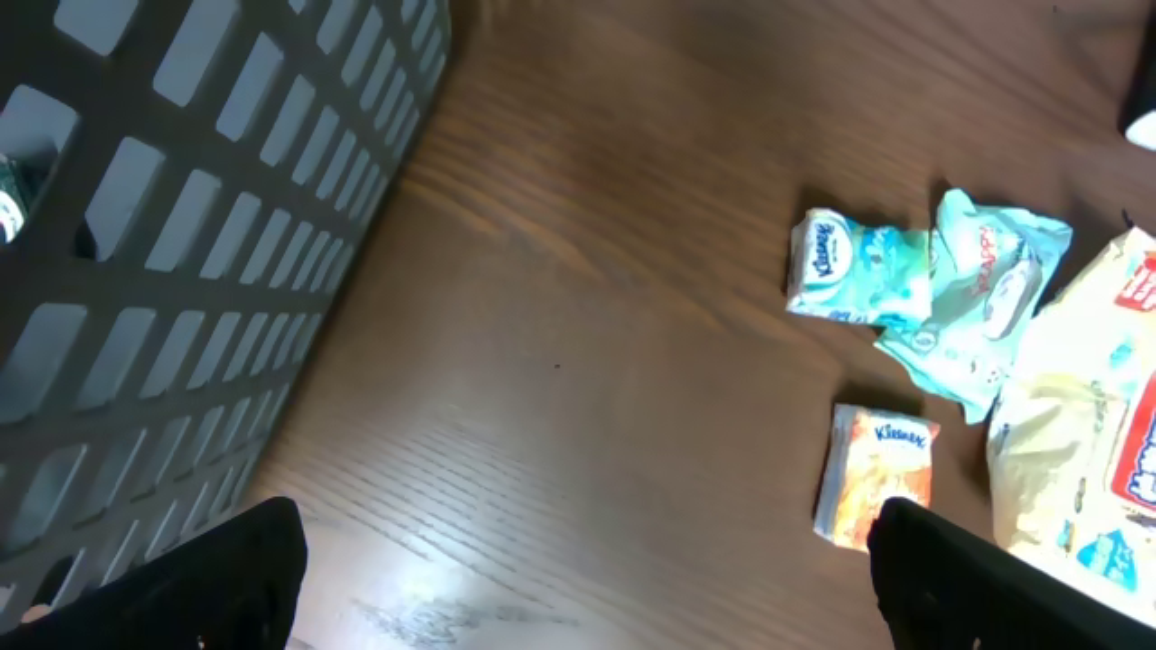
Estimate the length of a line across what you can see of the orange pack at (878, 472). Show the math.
True size ≈ 7.5 cm
Edges: (863, 552), (890, 412)
Size in the image = sqrt((890 - 863)^2 + (552 - 412)^2) = 143 px
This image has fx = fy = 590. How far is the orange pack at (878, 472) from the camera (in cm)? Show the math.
Depth = focal length * true size / size in the image = 590 * 7.5 / 143 = 30.9 cm
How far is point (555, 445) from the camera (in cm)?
33.1
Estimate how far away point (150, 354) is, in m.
0.150
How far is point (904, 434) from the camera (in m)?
0.306
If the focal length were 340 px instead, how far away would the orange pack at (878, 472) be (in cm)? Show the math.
Depth = focal length * true size / size in the image = 340 * 7.5 / 143 = 17.8 cm
